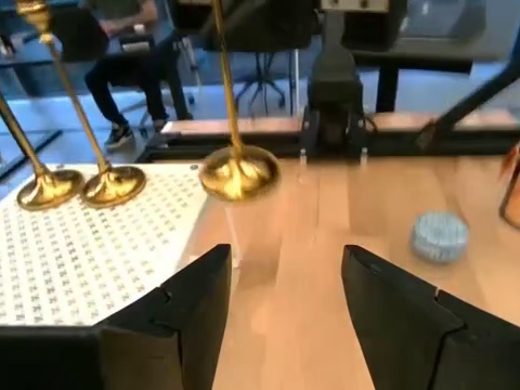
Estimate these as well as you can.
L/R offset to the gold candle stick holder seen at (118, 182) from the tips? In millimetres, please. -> Estimate: 148 millimetres to the left.
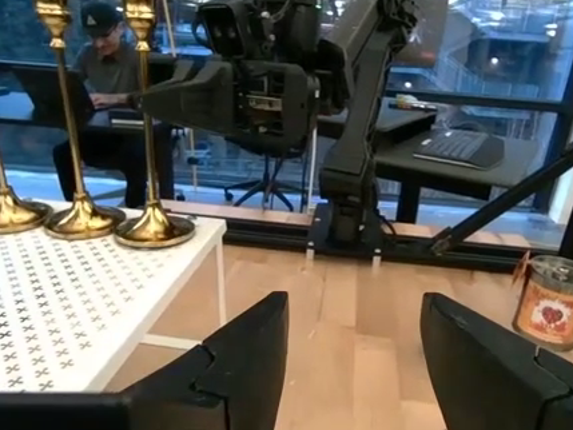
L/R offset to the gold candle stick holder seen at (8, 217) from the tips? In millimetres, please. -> Estimate: 271 millimetres to the left.
